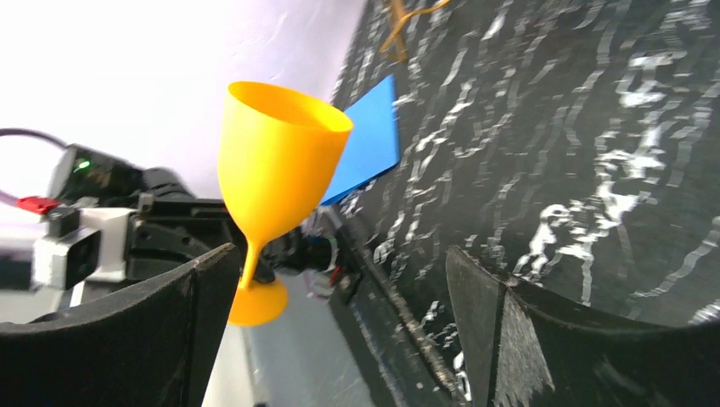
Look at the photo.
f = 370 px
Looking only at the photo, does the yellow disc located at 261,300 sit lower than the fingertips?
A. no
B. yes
B. yes

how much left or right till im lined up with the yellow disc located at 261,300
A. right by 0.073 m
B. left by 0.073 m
B. left by 0.073 m

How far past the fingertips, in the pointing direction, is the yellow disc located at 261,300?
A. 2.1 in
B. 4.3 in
A. 2.1 in

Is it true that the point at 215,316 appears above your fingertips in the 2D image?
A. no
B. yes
A. no

